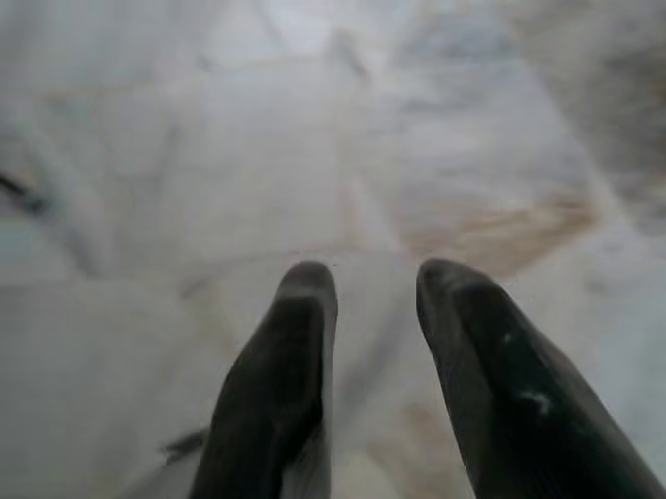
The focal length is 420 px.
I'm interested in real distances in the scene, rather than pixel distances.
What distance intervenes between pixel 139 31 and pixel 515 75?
2.200ft

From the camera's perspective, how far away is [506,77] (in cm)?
71.2

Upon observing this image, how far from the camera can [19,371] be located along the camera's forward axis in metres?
0.759

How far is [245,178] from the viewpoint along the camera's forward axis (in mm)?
714

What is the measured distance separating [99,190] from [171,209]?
138 mm

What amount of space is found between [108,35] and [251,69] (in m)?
0.279

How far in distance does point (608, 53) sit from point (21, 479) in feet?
4.229

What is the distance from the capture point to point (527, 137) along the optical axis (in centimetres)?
70.5

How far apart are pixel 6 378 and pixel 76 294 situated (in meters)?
0.212

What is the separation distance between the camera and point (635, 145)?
27.93 inches

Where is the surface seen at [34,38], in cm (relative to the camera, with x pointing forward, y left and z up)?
(77.1, 55.3, 38.2)

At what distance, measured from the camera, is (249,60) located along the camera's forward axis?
72.9 centimetres

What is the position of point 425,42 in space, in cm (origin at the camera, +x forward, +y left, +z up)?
(71.1, -15.5, 34.7)

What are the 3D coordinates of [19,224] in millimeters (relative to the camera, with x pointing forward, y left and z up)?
(743, 562, 38)

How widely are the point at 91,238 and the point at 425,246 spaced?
575 millimetres

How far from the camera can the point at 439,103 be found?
70.2 centimetres

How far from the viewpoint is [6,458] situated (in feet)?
2.499

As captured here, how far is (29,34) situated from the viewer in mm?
772

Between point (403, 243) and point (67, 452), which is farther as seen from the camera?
point (67, 452)
